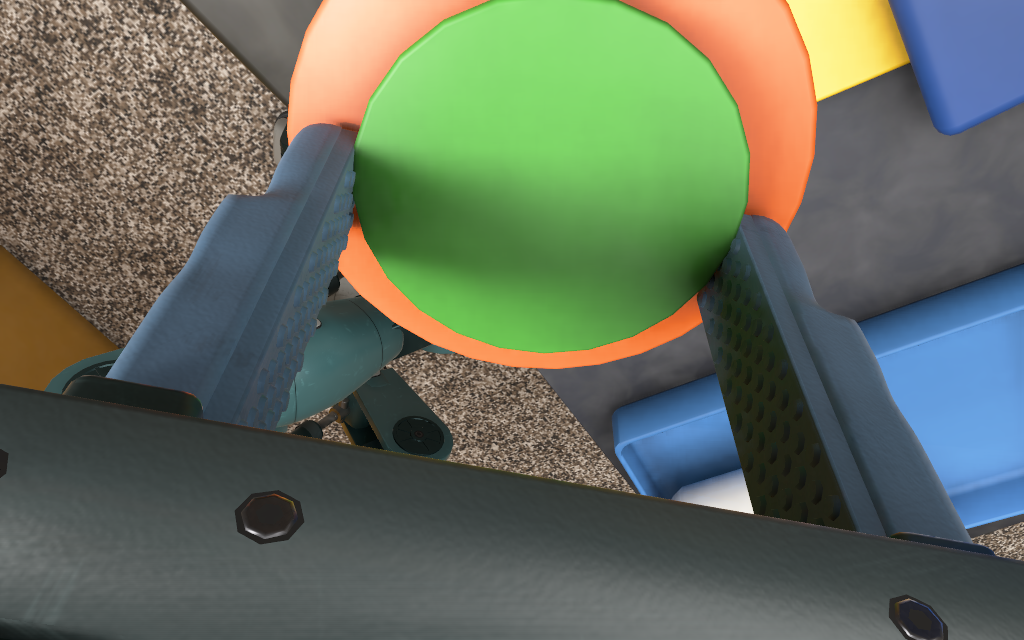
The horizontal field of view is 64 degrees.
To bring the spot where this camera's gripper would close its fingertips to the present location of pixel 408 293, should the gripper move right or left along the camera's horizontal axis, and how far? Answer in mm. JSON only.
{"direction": "left", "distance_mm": 24}

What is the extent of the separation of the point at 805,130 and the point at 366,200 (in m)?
0.08

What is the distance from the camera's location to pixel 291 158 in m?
0.13

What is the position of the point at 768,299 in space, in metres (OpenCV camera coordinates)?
(0.039, -0.003, 0.126)

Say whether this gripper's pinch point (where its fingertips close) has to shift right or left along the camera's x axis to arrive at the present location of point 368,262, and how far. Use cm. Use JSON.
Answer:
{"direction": "left", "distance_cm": 3.3}

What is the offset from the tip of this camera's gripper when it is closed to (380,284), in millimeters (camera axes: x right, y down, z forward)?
(-31, 12, 13)

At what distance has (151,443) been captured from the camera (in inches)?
2.45

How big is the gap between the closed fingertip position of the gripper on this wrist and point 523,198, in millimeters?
13

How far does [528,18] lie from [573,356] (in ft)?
0.24

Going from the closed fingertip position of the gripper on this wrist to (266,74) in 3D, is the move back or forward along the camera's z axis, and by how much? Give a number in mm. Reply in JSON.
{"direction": "forward", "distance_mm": 314}

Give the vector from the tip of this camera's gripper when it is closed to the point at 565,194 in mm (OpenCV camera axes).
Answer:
(4, -2, -14)

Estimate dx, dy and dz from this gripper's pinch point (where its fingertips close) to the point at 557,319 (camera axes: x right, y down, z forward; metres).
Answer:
(0.004, 0.019, 0.003)

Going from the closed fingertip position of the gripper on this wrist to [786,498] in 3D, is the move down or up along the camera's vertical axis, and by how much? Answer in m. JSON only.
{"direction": "down", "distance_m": 0.042}

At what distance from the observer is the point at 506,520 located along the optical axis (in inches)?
2.50

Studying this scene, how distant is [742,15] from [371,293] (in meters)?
0.09

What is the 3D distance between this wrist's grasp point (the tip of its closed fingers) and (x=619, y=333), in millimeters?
27

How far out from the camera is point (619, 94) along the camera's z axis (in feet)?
0.42

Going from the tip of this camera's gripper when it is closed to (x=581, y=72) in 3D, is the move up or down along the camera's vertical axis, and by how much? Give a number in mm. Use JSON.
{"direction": "up", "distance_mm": 19}

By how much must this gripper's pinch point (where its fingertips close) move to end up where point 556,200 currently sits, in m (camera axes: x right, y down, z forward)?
(0.003, -0.002, -0.013)

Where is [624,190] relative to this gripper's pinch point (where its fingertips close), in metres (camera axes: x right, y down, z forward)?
(0.014, -0.003, -0.014)
